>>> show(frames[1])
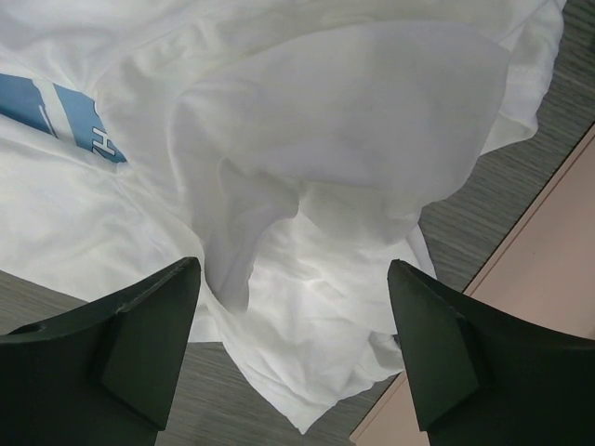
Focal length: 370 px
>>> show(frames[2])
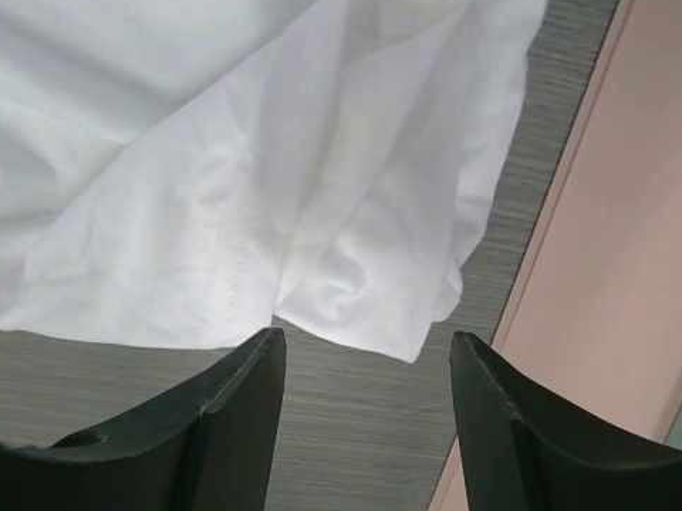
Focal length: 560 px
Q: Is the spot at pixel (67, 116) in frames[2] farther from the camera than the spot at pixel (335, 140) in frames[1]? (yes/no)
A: Yes
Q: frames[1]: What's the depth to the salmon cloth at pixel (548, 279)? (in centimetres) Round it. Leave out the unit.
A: 20
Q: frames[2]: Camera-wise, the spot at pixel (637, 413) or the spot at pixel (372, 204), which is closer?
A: spot at pixel (372, 204)
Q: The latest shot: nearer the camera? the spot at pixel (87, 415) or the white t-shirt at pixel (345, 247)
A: white t-shirt at pixel (345, 247)
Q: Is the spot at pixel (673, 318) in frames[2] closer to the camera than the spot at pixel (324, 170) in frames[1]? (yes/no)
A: No
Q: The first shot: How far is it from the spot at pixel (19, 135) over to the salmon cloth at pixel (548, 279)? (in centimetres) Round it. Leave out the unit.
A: 28
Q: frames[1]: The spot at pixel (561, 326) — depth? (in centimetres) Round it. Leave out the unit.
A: 21
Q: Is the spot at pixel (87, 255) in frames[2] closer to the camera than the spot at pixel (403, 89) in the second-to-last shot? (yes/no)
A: No
